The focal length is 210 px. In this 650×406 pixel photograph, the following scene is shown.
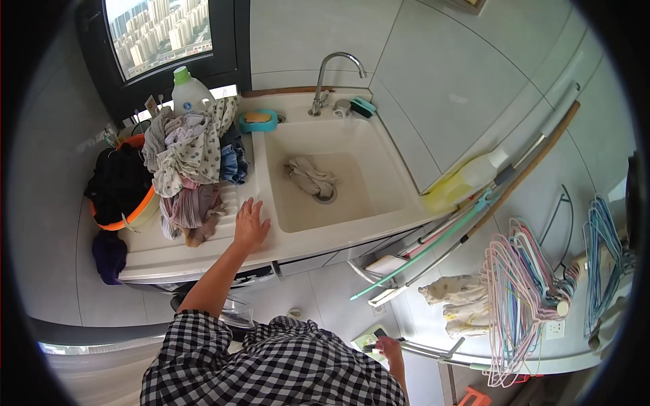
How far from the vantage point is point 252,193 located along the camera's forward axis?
1.942 ft

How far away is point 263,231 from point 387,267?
887 mm

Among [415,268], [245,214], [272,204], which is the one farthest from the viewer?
[415,268]

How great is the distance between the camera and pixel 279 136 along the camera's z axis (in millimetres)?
804

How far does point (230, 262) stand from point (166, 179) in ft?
0.895

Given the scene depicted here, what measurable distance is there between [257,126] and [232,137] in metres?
0.126

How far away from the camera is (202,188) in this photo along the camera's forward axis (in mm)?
497

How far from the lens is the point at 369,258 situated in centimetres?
138.9

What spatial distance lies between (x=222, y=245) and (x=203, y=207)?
0.121 m

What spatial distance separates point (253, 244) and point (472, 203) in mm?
701

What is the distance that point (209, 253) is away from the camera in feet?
1.645

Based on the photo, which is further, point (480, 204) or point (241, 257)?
point (480, 204)

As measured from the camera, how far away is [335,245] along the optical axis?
615 millimetres

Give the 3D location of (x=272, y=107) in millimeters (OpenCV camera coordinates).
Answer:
(-207, -374, 736)

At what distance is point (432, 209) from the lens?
636 millimetres

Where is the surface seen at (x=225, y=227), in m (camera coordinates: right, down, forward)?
(-0.281, 0.069, 0.531)

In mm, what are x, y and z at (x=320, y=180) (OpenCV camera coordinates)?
(-23, -90, 842)

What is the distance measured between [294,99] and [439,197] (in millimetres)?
637

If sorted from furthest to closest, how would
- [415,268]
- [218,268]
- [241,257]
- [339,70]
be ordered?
[415,268]
[339,70]
[241,257]
[218,268]

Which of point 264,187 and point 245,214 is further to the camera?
point 264,187

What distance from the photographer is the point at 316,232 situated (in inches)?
22.97

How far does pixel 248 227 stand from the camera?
477 millimetres
